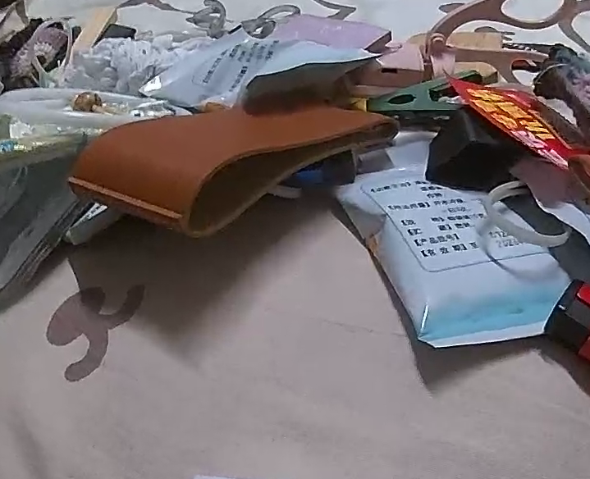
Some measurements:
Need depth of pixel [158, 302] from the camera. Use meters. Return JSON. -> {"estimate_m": 0.144}
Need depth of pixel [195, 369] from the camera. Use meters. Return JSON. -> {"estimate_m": 0.123}
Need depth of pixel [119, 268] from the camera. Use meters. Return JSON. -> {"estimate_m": 0.158}
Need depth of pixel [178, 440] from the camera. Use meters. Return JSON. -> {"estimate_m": 0.108}
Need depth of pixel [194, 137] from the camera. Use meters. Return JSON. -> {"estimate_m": 0.143}
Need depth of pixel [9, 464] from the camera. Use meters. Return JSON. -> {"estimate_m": 0.106}
